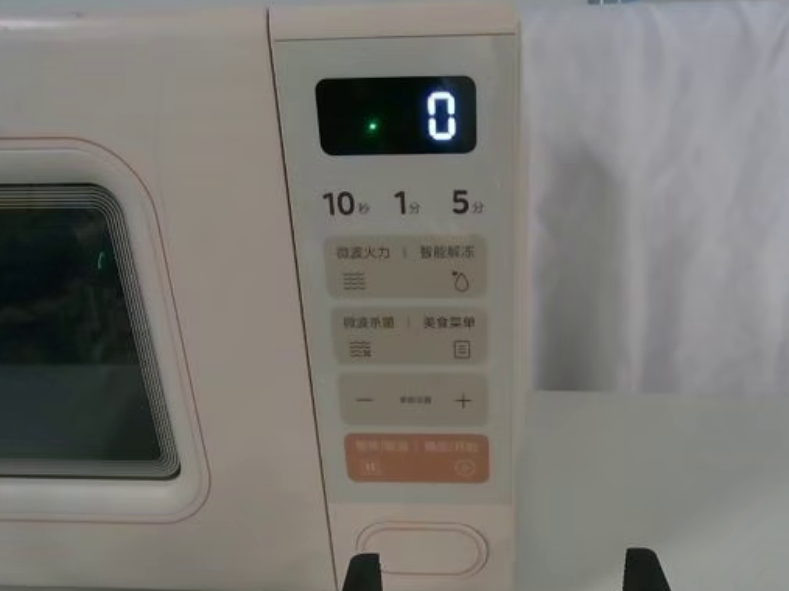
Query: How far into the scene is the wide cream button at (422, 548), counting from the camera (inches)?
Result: About 10.5 inches
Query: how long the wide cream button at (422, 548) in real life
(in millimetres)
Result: About 57 millimetres
